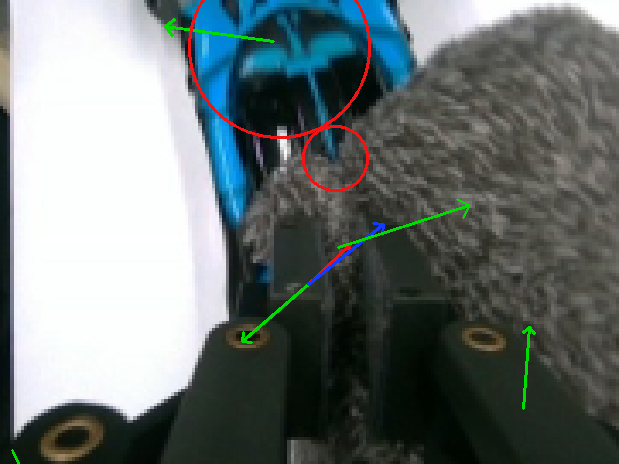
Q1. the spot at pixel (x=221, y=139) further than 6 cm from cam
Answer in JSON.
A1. {"answer": true}

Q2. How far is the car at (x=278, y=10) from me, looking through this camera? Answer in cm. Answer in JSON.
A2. {"answer_cm": 15.5}

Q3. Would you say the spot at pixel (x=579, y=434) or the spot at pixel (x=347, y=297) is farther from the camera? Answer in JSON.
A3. {"answer": "spot at pixel (x=347, y=297)"}

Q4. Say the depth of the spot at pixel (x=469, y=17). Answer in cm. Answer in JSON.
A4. {"answer_cm": 18.0}

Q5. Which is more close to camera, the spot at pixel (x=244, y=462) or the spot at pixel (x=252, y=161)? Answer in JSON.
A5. {"answer": "spot at pixel (x=244, y=462)"}

